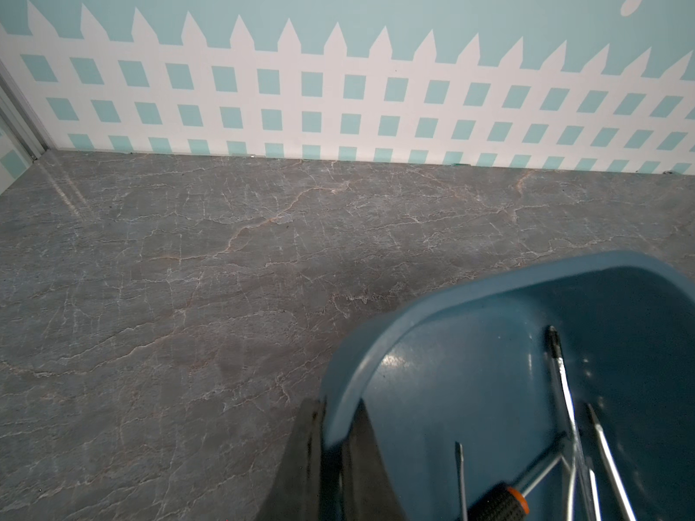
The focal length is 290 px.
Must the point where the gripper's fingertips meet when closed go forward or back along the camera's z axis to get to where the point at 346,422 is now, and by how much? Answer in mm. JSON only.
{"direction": "back", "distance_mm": 19}

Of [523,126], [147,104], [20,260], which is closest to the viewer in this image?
[20,260]

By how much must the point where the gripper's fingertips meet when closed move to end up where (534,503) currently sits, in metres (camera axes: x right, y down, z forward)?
(0.102, 0.068, 0.063)

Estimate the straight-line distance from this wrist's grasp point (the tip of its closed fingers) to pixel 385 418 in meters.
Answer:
0.05

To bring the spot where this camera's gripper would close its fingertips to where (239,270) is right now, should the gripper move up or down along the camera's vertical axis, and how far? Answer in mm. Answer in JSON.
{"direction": "up", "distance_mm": 39}

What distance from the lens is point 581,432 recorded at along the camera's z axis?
0.17 meters

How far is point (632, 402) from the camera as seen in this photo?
6.03 inches

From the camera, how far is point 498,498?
15.2 cm

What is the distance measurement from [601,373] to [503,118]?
0.40 m

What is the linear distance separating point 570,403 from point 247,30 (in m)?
0.45

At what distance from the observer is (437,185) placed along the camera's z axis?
1.402ft

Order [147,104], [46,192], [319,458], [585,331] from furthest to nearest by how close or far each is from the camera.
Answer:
[147,104]
[46,192]
[585,331]
[319,458]

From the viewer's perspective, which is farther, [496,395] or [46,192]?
[46,192]

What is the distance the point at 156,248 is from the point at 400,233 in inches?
10.91

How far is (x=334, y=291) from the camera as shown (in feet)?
0.97

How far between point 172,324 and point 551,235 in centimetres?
44.2

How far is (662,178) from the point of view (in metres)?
0.50

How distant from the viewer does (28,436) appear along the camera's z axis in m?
0.19

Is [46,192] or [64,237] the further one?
[46,192]

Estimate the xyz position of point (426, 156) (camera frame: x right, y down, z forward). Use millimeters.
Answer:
(127, -160, 483)

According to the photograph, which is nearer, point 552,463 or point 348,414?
point 348,414

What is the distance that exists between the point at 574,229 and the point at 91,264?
1.861ft

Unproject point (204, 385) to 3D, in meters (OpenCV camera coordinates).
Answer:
(-0.114, 0.093, 0.226)

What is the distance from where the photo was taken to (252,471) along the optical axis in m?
0.20

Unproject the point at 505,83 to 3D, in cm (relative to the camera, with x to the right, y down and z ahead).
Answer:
(21.6, -23.0, 41.3)

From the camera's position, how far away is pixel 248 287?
11.29 inches

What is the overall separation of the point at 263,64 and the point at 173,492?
16.71 inches
